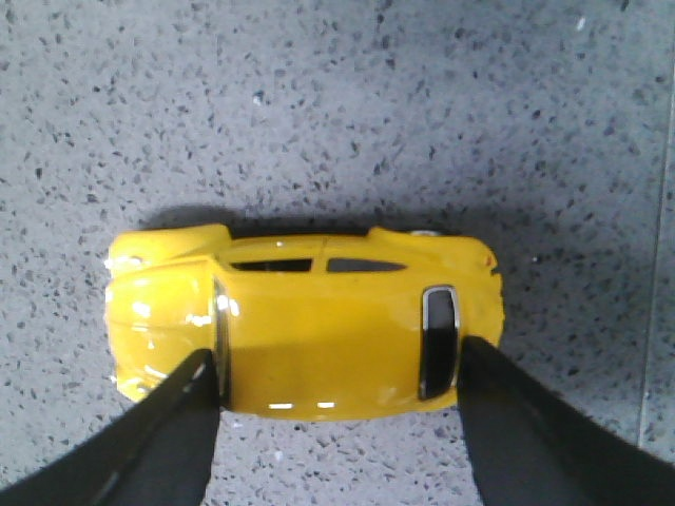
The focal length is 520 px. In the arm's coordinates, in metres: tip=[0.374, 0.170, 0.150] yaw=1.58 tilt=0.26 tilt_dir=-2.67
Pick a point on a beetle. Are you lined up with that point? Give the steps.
Beetle: at (317, 317)
Spot straight below the gripper: (347, 383)
Gap right in the image ~ -0.005 m
Gap up in the image ~ 0.017 m
Image right, in the arm's axes = (cos(yaw), sin(yaw)) = (cos(1.58), sin(1.58)) = (-0.009, 1.000)
Image up, in the arm's axes = (-sin(yaw), cos(yaw)) = (-1.000, -0.009)
Move = gap right * image right + gap up * image up = -0.005 * (-0.009, 1.000) + 0.017 * (-1.000, -0.009) = (-0.017, -0.005) m
Goal = tip + move = (0.374, 0.170) + (-0.017, -0.005) = (0.357, 0.165) m
Length of the move = sqrt((-0.017)**2 + (-0.005)**2) = 0.018 m
Lined up (within 0.02 m)? 0.018 < 0.02, so yes
